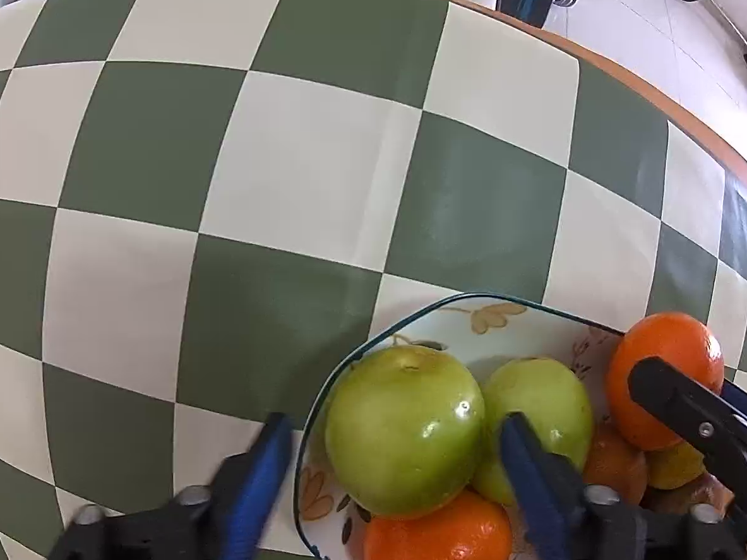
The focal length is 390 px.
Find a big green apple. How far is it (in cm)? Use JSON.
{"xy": [405, 434], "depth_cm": 10.6}
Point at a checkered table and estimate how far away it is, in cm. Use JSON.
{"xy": [202, 172], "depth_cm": 13.7}
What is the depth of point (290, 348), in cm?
15.6
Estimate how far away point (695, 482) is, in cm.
16.0
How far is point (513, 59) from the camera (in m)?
0.16
